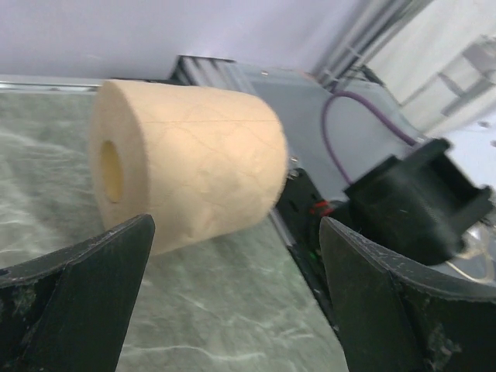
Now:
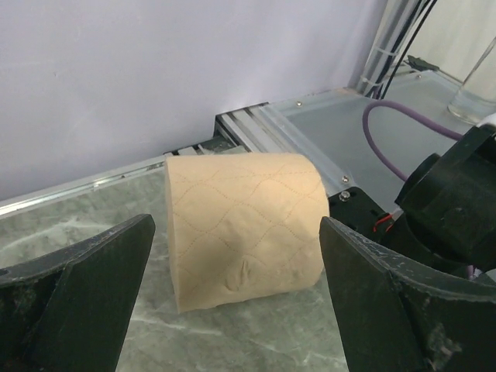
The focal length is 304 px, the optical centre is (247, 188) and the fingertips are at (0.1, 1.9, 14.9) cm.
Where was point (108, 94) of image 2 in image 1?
out of view
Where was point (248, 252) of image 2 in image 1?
[218, 202]
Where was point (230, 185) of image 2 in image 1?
[205, 130]
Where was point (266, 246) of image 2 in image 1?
[234, 195]
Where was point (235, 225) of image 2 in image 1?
[211, 175]
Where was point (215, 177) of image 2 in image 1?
[189, 119]
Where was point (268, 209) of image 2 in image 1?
[240, 159]
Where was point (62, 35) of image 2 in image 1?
out of view
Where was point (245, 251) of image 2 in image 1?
[215, 201]
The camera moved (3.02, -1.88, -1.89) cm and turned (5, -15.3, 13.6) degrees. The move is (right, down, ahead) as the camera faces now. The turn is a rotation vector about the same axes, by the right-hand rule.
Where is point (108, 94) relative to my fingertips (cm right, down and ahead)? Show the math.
In image 1: out of view, so can't triangulate
Depth ≈ 32.3 cm
Right of the camera = (x - centre x) · depth / focal length = (108 - 247) · 32.3 / 304 = -14.8 cm
Down from the camera = (y - centre y) · depth / focal length = (94 - 188) · 32.3 / 304 = -10.0 cm
Offset = (right, down, depth) - fingertips = (-14.8, -10.0, 32.3) - (0.1, 1.9, 14.9) = (-14.9, -11.9, 17.4) cm
Between the fingers? no
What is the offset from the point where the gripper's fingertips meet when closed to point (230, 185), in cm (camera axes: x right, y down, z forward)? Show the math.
In image 1: (205, 130)
Lens distortion: small
With the camera's turn undone = (205, 130) rotated by (-5, 15.3, -13.6) degrees = (277, 159)
Shift in x = 277 - 230 = 47 px
Pixels from centre = 277 - 247 = 30 px
Depth = (focal length · move right - pixels from centre · move ahead) / shift = (304 · 3.02 - 30 · (-1.89)) / 47 = (918.08 - (-56.7)) / 47 = 974.78 / 47 = 20.7 cm
Right of the camera = (x - centre x) · depth / focal length = (230 - 247) · 20.7 / 304 = -1.2 cm
Down from the camera = (y - centre y) · depth / focal length = (185 - 188) · 20.7 / 304 = -0.2 cm
Offset = (right, down, depth) - fingertips = (-1.2, -0.2, 20.7) - (0.1, 1.9, 14.9) = (-1.3, -2.1, 5.8) cm
Between the fingers? no
